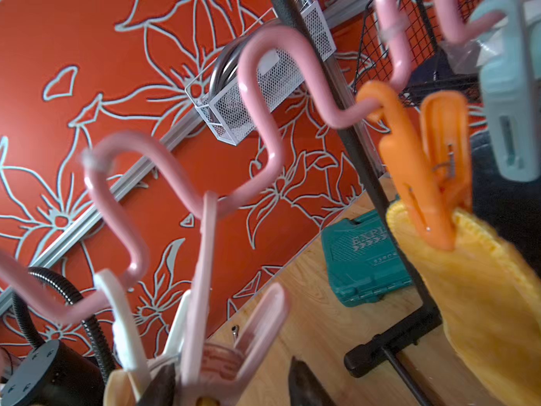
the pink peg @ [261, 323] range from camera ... 10.6 cm
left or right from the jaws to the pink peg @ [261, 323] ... right
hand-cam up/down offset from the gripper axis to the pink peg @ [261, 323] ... up: 0.8 cm
